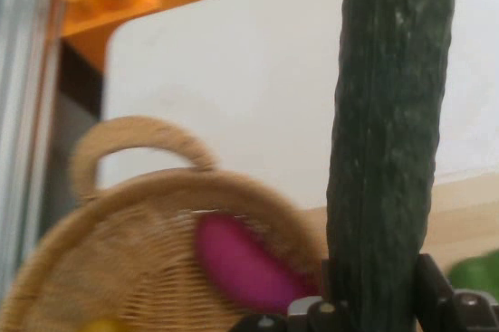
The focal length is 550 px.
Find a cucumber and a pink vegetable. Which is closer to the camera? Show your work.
Cucumber: at (396, 35), depth ≈ 15.1 cm
Pink vegetable: at (254, 279), depth ≈ 38.0 cm
Comparison: 15.1 < 38.0
Closer to the camera: cucumber
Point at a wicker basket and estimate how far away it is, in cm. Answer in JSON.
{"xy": [118, 259], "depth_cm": 43.0}
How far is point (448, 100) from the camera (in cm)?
44.2
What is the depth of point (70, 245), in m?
0.408
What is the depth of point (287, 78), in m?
0.489
